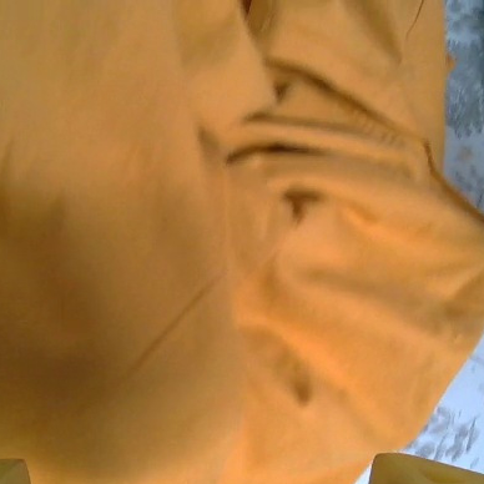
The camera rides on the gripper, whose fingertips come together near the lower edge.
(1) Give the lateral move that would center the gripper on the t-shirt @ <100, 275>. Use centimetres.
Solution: About 2.9 centimetres to the left.
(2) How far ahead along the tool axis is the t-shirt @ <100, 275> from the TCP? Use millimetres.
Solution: Estimated 65 millimetres.
